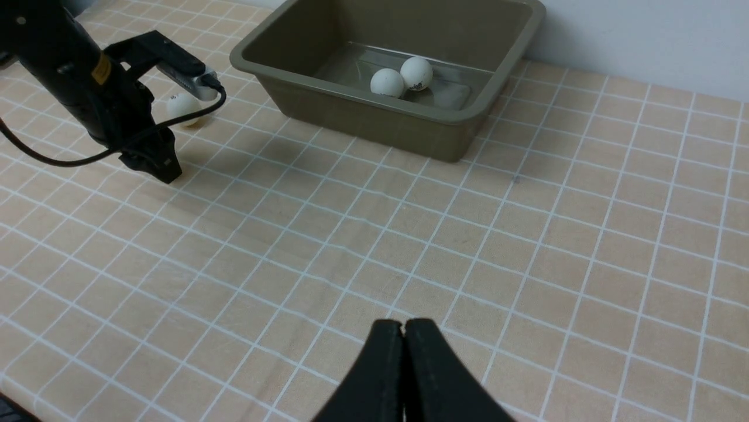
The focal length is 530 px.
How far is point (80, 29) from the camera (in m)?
0.409
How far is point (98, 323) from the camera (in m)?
0.495
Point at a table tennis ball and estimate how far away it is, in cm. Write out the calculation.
Pixel: (417, 72)
Opposite edges: (411, 58), (423, 88)
Size in the image = √((423 − 411)² + (88 − 58)²) = 32 px
Actual size ≈ 3.9 cm
Depth = focal length × actual size ÷ size in the image = 530 × 3.9 ÷ 32 = 64.6 cm
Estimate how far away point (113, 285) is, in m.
0.521
